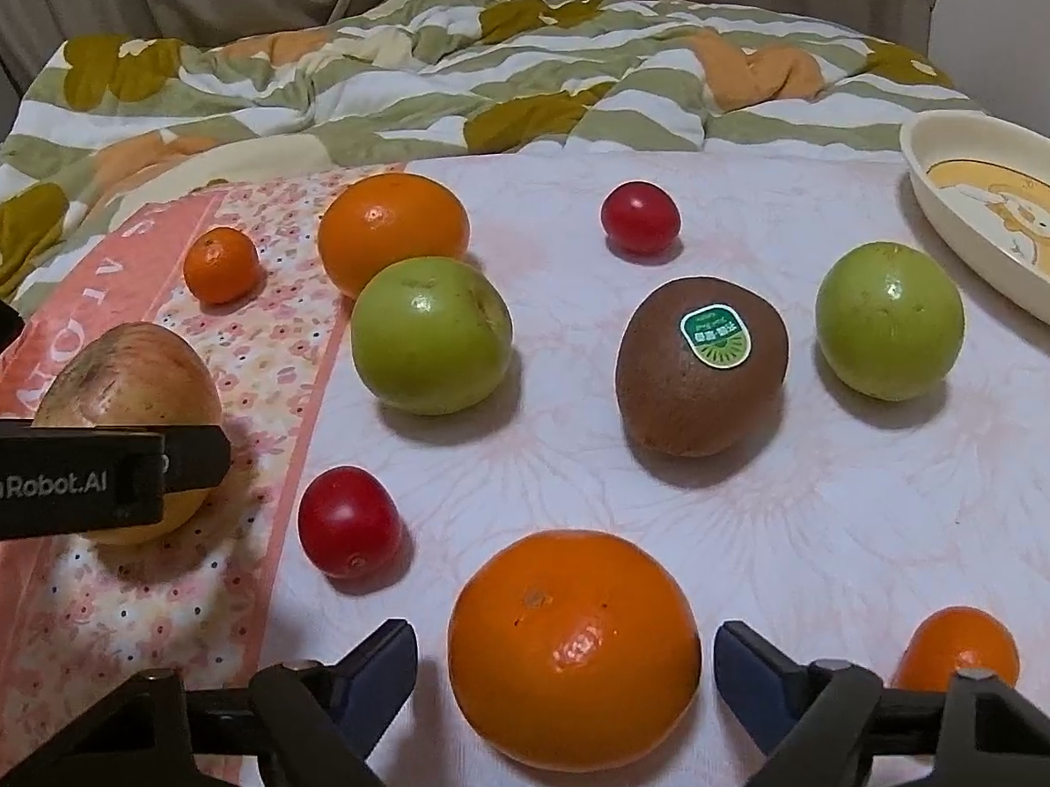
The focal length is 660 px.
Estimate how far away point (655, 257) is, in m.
0.266
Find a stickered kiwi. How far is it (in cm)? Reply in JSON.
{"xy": [700, 367], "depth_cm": 18.0}
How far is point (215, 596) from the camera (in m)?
0.185
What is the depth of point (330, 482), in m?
0.180
